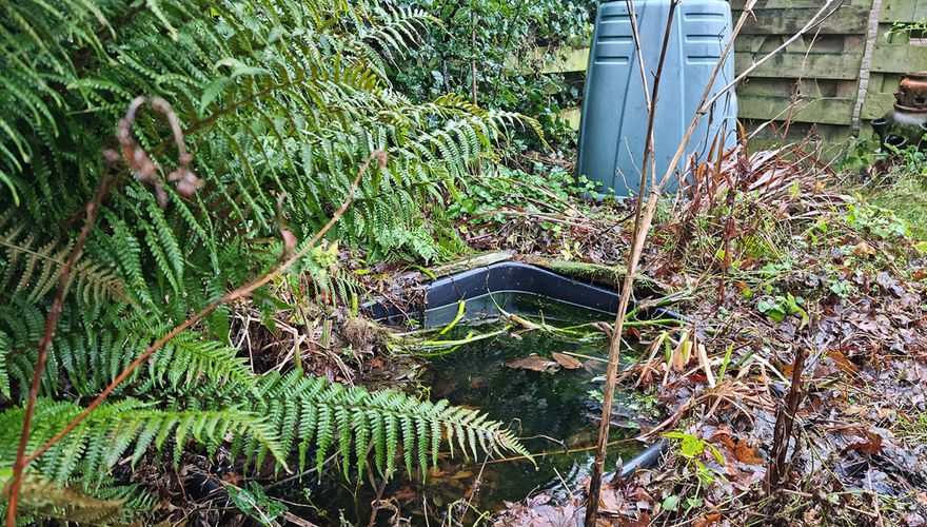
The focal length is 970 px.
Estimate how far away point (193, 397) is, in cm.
145.6
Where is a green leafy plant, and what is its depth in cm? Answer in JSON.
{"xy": [701, 470], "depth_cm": 182.0}
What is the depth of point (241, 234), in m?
1.528
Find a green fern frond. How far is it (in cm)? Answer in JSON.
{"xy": [374, 424], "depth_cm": 148.7}
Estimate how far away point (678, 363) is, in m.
2.301
